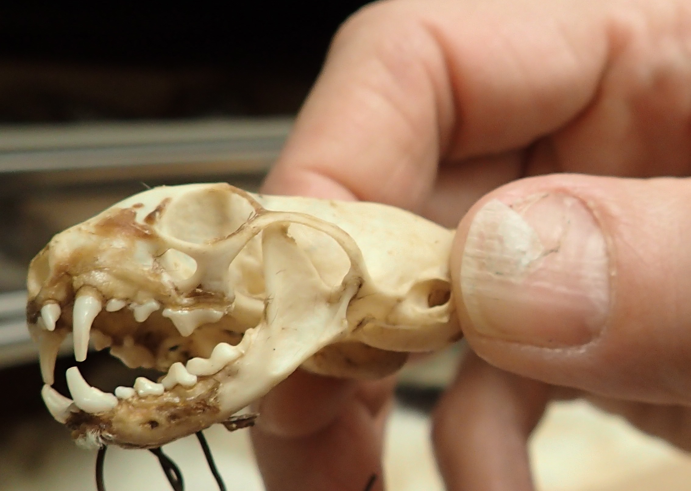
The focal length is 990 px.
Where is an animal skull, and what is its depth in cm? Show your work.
Location: (231, 301)
Edges: (34, 336), (445, 266)
Size in the image = sqrt((445 - 34)**2 + (336 - 266)**2) = 417 px
Real size ~ 4.3 cm
Distance from the camera = focal length * real size / size in the image = 990 * 4.3 / 417 = 10.2 cm
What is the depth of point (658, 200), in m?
0.106
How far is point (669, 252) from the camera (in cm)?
10.3
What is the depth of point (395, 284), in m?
0.110
